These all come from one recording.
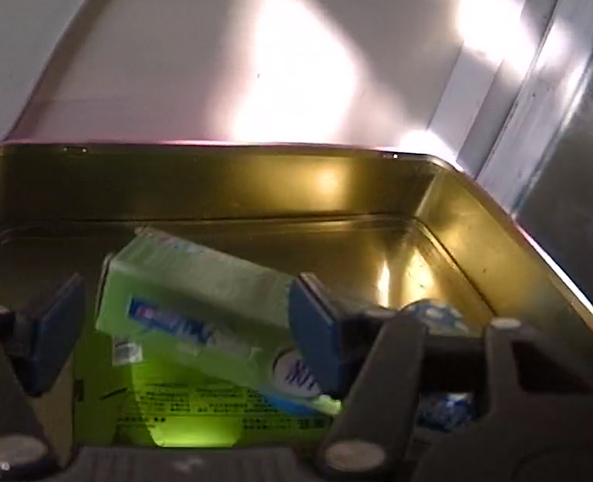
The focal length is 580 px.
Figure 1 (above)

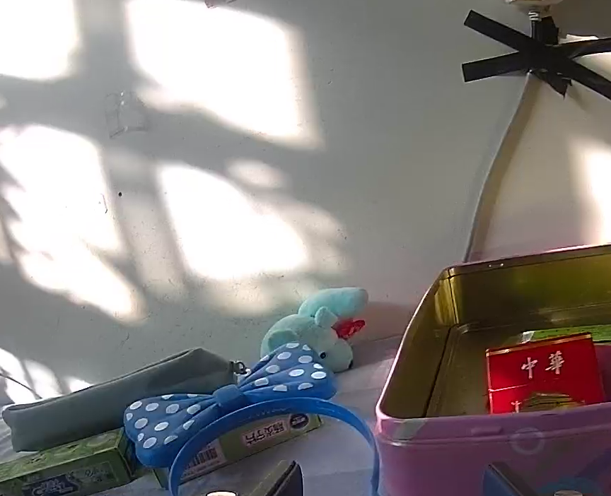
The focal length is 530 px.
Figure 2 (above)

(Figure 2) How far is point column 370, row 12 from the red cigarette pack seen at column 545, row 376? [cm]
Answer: 39.7 cm.
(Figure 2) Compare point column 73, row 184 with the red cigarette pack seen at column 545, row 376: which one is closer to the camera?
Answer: The red cigarette pack seen at column 545, row 376.
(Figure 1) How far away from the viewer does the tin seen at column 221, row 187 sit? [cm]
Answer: 35.1 cm.
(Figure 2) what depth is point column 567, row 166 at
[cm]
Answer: 47.4 cm.
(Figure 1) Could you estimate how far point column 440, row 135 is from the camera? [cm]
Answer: 52.5 cm.
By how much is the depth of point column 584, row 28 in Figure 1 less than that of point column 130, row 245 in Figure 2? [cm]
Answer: 18.5 cm.
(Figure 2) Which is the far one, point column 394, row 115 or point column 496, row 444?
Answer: Point column 394, row 115.
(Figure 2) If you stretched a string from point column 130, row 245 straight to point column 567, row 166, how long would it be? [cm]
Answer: 47.2 cm.
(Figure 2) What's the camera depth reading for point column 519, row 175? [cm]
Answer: 48.5 cm.
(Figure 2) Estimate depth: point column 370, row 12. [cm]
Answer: 48.3 cm.
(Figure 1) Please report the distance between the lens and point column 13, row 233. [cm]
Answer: 30.2 cm.
